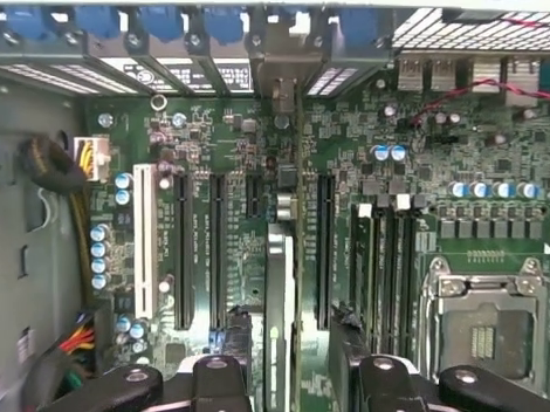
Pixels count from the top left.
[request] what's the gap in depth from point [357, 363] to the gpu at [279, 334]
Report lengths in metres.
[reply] The gap is 0.080 metres.
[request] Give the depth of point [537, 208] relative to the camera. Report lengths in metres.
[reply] Roughly 0.270 metres from the viewpoint.
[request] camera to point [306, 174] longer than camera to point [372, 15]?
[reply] yep
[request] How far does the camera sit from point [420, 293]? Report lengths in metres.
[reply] It's roughly 0.273 metres from the lens.
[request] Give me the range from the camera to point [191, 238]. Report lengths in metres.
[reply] Depth: 0.266 metres.
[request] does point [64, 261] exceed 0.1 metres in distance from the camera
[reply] yep
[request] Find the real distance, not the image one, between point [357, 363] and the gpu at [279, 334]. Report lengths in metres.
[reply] Around 0.083 metres, point to point.
